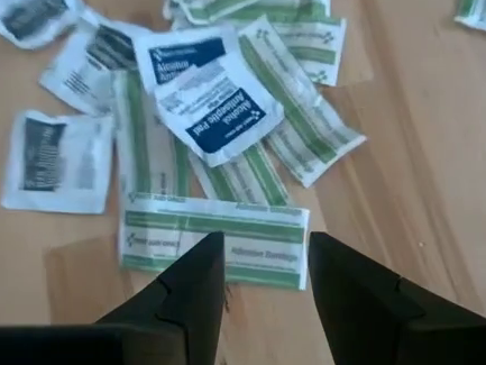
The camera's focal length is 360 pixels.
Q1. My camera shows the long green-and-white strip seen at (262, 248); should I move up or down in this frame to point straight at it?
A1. It's down.

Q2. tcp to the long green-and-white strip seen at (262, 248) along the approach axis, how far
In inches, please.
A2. That'd be 1.7 inches.

